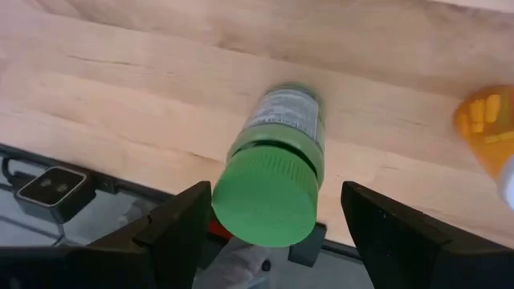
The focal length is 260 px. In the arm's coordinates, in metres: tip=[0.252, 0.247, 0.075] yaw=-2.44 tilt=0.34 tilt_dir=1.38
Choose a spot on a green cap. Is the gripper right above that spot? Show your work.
Green cap: at (265, 197)
Spot straight below the gripper: (280, 191)
Gap right in the picture ≈ -0.006 m
Gap up in the picture ≈ 0.001 m
Picture right, in the arm's axes = (cos(yaw), sin(yaw)) = (cos(-2.44), sin(-2.44)) = (-0.764, -0.645)
Picture up, in the arm's axes = (-sin(yaw), cos(yaw)) = (0.645, -0.764)
Move = gap right × picture right + gap up × picture up = -0.006 × (-0.764, -0.645) + 0.001 × (0.645, -0.764) = (0.005, 0.003) m
New position = tip + move = (0.252, 0.247) + (0.005, 0.003) = (0.257, 0.250) m
Distance to move = √(0.005² + 0.003²) = 0.006 m
Lined up (within 0.02 m)? 0.006 < 0.02, so yes
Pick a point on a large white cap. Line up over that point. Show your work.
Large white cap: at (506, 180)
Spot straight below the gripper: (280, 191)
Gap right in the picture ≈ 0.090 m
Gap up in the picture ≈ 0.005 m
Picture right, in the arm's axes = (cos(yaw), sin(yaw)) = (cos(-2.44), sin(-2.44)) = (-0.764, -0.645)
Picture up, in the arm's axes = (-sin(yaw), cos(yaw)) = (0.645, -0.764)
Move = gap right × picture right + gap up × picture up = 0.090 × (-0.764, -0.645) + 0.005 × (0.645, -0.764) = (-0.066, -0.062) m
New position = tip + move = (0.252, 0.247) + (-0.066, -0.062) = (0.186, 0.185) m
Distance to move = √((-0.066)² + (-0.062)²) = 0.091 m
Already lined up (within 0.02 m)? 0.091 ≥ 0.02, so no
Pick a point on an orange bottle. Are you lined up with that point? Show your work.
Orange bottle: at (484, 115)
Spot straight below the gripper: (280, 191)
Gap right in the picture ≈ 0.100 m
Gap up in the picture ≈ 0.013 m
Picture right, in the arm's axes = (cos(yaw), sin(yaw)) = (cos(-2.44), sin(-2.44)) = (-0.764, -0.645)
Picture up, in the arm's axes = (-sin(yaw), cos(yaw)) = (0.645, -0.764)
Move = gap right × picture right + gap up × picture up = 0.100 × (-0.764, -0.645) + 0.013 × (0.645, -0.764) = (-0.068, -0.074) m
New position = tip + move = (0.252, 0.247) + (-0.068, -0.074) = (0.184, 0.173) m
Distance to move = √((-0.068)² + (-0.074)²) = 0.100 m
Lined up (within 0.02 m)? 0.100 ≥ 0.02, so no
